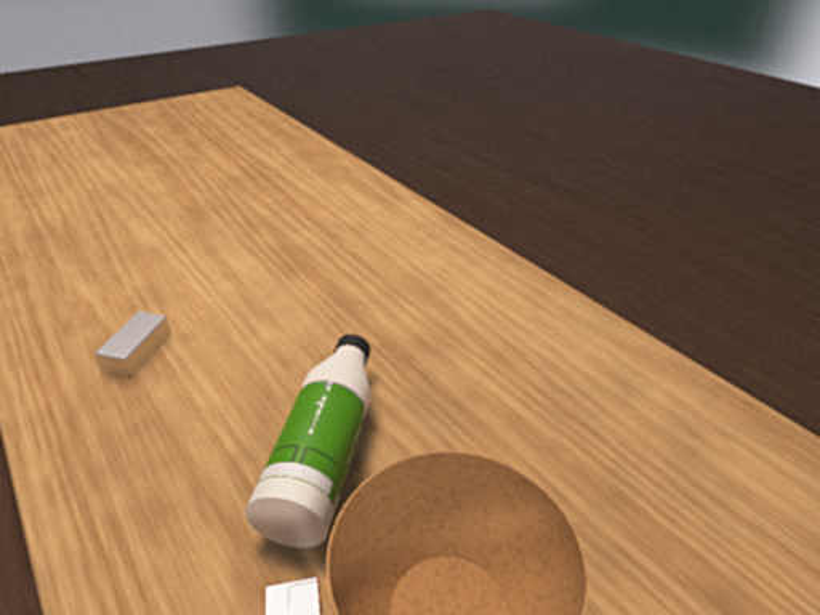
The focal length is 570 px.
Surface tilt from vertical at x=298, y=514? ~0 degrees
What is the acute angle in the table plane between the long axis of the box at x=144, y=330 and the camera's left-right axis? ~76 degrees
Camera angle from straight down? ~53 degrees
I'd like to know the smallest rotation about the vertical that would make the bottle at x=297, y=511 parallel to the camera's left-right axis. ~80 degrees
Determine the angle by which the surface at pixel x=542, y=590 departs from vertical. ~34 degrees
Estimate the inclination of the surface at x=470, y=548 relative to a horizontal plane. ~44 degrees
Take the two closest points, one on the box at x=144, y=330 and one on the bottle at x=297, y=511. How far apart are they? ~16.2cm
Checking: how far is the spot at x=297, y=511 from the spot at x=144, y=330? ~26.0cm
